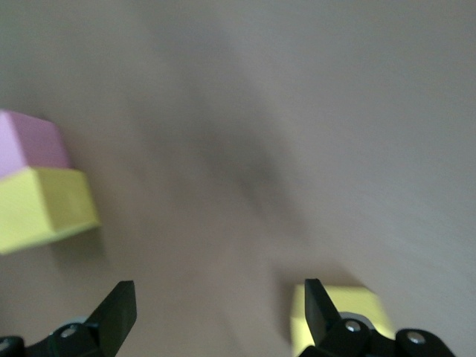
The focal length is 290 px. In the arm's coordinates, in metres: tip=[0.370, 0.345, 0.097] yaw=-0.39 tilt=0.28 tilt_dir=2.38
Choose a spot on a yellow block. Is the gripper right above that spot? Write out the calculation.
Yellow block: at (47, 204)
Going straight down, the gripper lands at: (256, 243)
Offset right in the picture: about -0.168 m
Offset up in the picture: about 0.039 m
Picture right, in the arm's axes = (cos(yaw), sin(yaw)) = (cos(-0.39), sin(-0.39)) = (0.925, -0.380)
Picture up, in the arm's axes = (-sin(yaw), cos(yaw)) = (0.380, 0.925)
Move = offset right * picture right + offset up * picture up = -0.168 * (0.925, -0.380) + 0.039 * (0.380, 0.925) = (-0.141, 0.100) m
Goal = tip + move = (0.370, 0.345) + (-0.141, 0.100) = (0.229, 0.445) m
Length of the move = sqrt((-0.141)^2 + 0.100^2) = 0.173 m
Lined up (within 0.02 m)? 0.173 >= 0.02, so no
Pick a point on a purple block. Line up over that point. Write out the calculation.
Purple block: at (30, 140)
Going straight down, the gripper lands at: (256, 243)
Offset right in the picture: about -0.204 m
Offset up in the picture: about 0.097 m
Picture right, in the arm's axes = (cos(yaw), sin(yaw)) = (cos(-0.39), sin(-0.39)) = (0.925, -0.380)
Picture up, in the arm's axes = (-sin(yaw), cos(yaw)) = (0.380, 0.925)
Move = offset right * picture right + offset up * picture up = -0.204 * (0.925, -0.380) + 0.097 * (0.380, 0.925) = (-0.152, 0.167) m
Goal = tip + move = (0.370, 0.345) + (-0.152, 0.167) = (0.218, 0.512) m
Length of the move = sqrt((-0.152)^2 + 0.167^2) = 0.226 m
Lined up before moving (within 0.02 m)? 0.226 >= 0.02, so no
